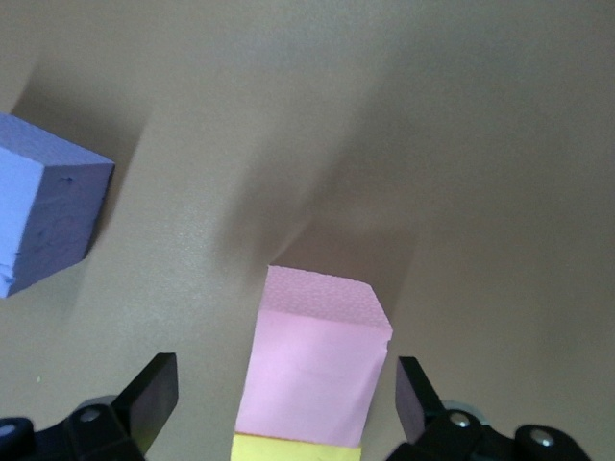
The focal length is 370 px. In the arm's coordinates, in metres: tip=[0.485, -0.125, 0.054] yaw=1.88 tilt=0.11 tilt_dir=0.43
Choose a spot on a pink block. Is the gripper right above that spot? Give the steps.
Pink block: pixel (323, 331)
Where the gripper would land: (287, 373)
Error right in the picture ≈ 0.017 m
Error up in the picture ≈ 0.019 m
Picture right, in the arm's axes = (cos(yaw), sin(yaw)) = (cos(1.88), sin(1.88)) = (-0.304, 0.953)
Picture up, in the arm's axes = (-sin(yaw), cos(yaw)) = (-0.953, -0.304)
Move = error right × picture right + error up × picture up = 0.017 × (-0.304, 0.953) + 0.019 × (-0.953, -0.304) = (-0.023, 0.010) m
Goal = tip + move = (0.485, -0.125) + (-0.023, 0.010) = (0.462, -0.115) m
Length of the move = √((-0.023)² + 0.010²) = 0.025 m
Lined up (within 0.02 m)? 0.025 ≥ 0.02, so no
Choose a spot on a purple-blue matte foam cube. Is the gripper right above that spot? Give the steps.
Purple-blue matte foam cube: pixel (54, 181)
Where the gripper would land: (287, 373)
Error right in the picture ≈ -0.095 m
Error up in the picture ≈ 0.086 m
Picture right, in the arm's axes = (cos(yaw), sin(yaw)) = (cos(1.88), sin(1.88)) = (-0.304, 0.953)
Picture up, in the arm's axes = (-sin(yaw), cos(yaw)) = (-0.953, -0.304)
Move = error right × picture right + error up × picture up = -0.095 × (-0.304, 0.953) + 0.086 × (-0.953, -0.304) = (-0.053, -0.117) m
Goal = tip + move = (0.485, -0.125) + (-0.053, -0.117) = (0.432, -0.242) m
Length of the move = √((-0.053)² + (-0.117)²) = 0.128 m
Lined up (within 0.02 m)? 0.128 ≥ 0.02, so no
